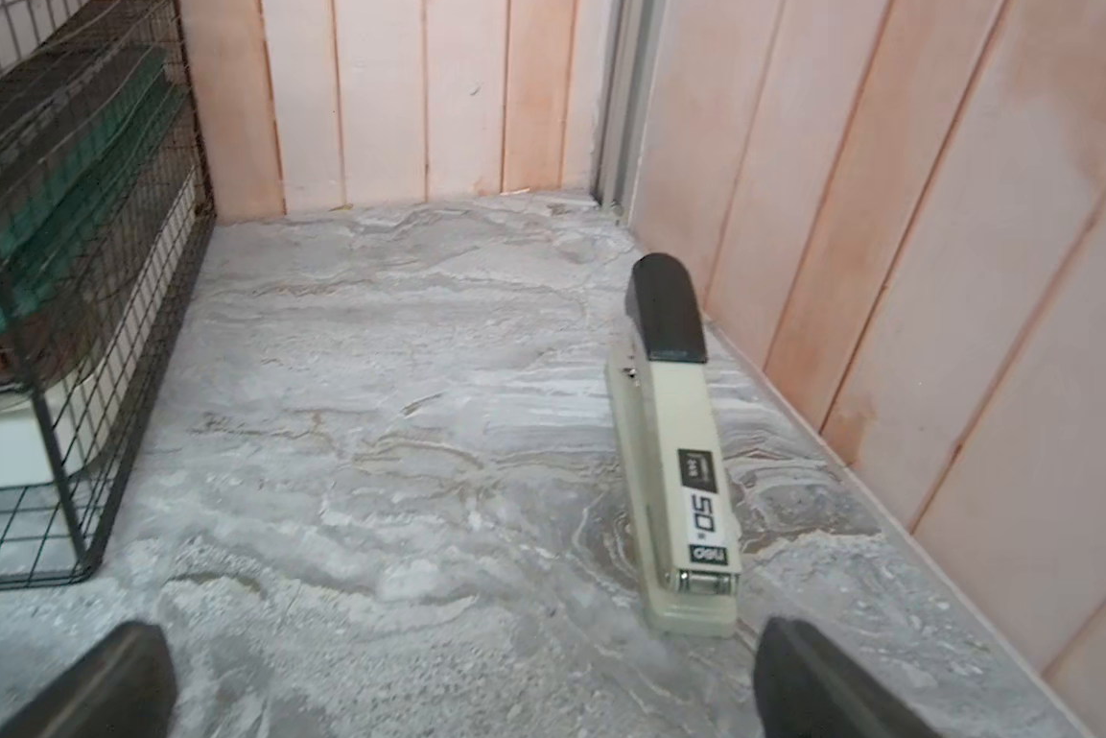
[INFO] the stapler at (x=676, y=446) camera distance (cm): 25
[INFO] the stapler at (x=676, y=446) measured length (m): 0.15
